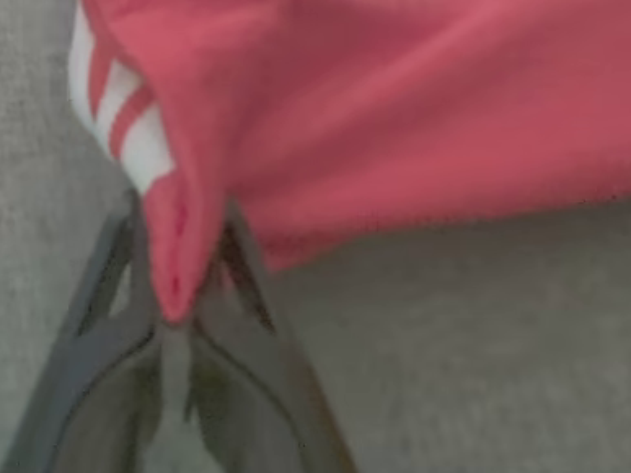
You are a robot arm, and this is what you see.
depth at point (581, 344) ... 14.8 cm
depth at point (597, 406) ... 14.4 cm
depth at point (238, 349) ... 7.8 cm
depth at point (362, 251) ... 14.1 cm
depth at point (449, 413) ... 13.4 cm
depth at point (411, 284) ... 14.2 cm
point (80, 173) camera depth ... 12.9 cm
